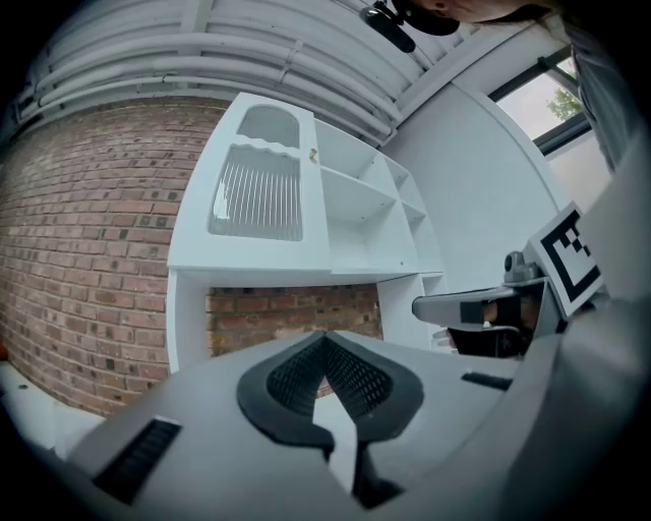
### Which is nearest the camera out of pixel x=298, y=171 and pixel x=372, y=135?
pixel x=298, y=171

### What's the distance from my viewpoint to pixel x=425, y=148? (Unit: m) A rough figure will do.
1.01 meters

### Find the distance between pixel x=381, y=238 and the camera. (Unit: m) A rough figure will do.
0.68 meters

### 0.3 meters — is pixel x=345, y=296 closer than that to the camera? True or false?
false

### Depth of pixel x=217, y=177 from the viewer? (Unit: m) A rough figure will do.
0.25 meters

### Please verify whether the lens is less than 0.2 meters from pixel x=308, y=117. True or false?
false

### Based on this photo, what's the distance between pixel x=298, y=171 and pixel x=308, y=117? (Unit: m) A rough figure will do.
0.33 meters

